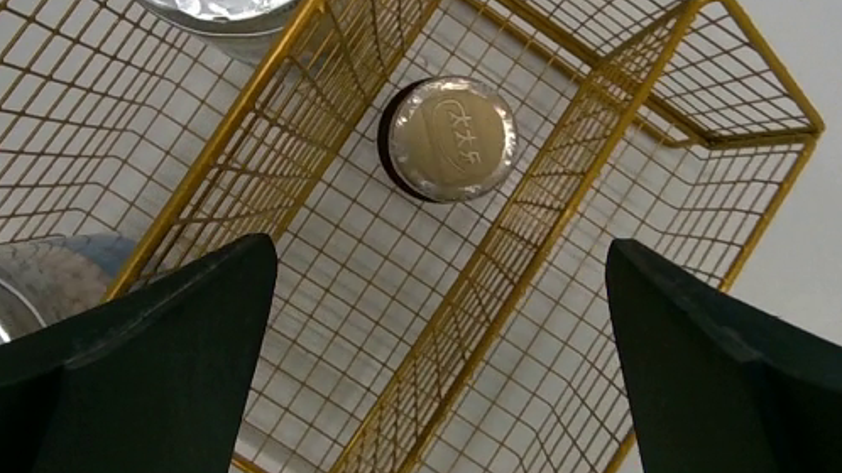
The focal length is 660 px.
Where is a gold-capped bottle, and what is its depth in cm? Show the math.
Pixel: (452, 139)
Opposite edges: (447, 78), (447, 201)
Size in pixels = 201 - 78 = 123 px
Physical size ≈ 2.7 cm
Distance = focal length * physical size / size in pixels = 660 * 2.7 / 123 = 14.5 cm
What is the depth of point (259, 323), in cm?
14.1
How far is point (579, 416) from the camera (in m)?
0.34
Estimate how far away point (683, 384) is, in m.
0.10
